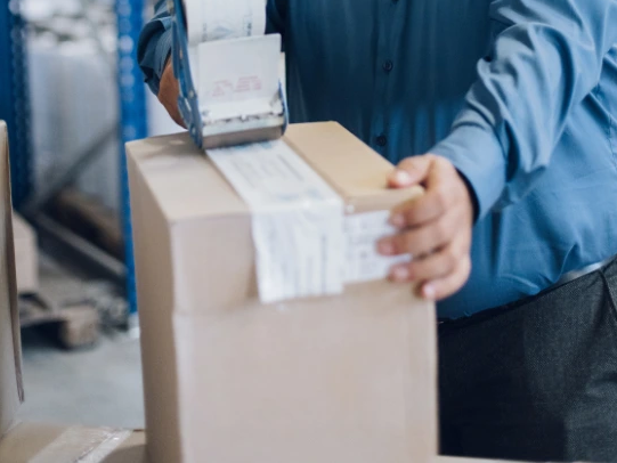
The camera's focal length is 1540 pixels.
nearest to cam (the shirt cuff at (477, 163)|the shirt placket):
shirt cuff
